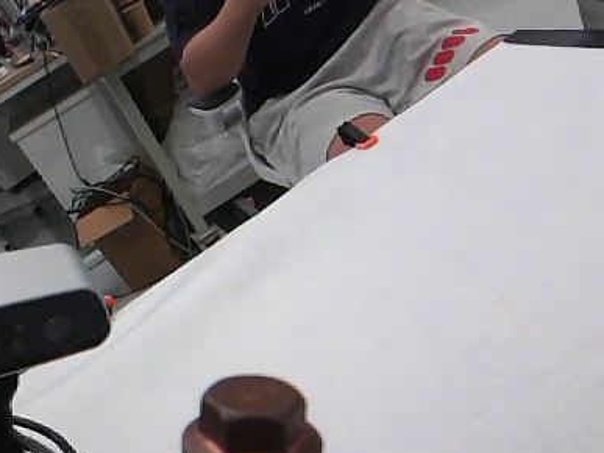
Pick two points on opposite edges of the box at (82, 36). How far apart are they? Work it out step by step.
Real size ≈ 18.2 cm
Opposite edges: (59, 50), (119, 16)
Apparent size = √((119 - 59)² + (50 - 16)²) = 69 px
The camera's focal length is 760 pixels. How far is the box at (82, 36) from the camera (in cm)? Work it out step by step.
Distance from the camera = focal length × real size / apparent size = 760 × 18.2 / 69 = 200.5 cm
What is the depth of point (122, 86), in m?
2.260
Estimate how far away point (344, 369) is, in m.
0.457
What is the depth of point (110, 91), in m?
2.262
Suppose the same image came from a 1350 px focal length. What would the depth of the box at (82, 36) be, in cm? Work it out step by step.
Distance from the camera = focal length × real size / apparent size = 1350 × 18.2 / 69 = 356.1 cm
